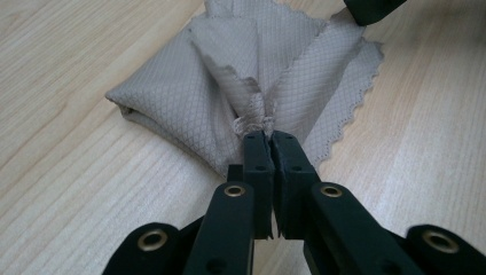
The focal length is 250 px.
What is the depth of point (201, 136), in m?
0.101
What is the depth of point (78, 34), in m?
0.173
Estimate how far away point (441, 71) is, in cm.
15.8
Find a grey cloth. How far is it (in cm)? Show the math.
Location: (265, 69)
Opposite edges: (181, 31), (341, 125)
Apparent size = sqrt((341 - 181)^2 + (125 - 31)^2) = 186 px
Physical size: about 10.6 cm
Distance = focal length * physical size / apparent size = 250 * 10.6 / 186 = 14.2 cm
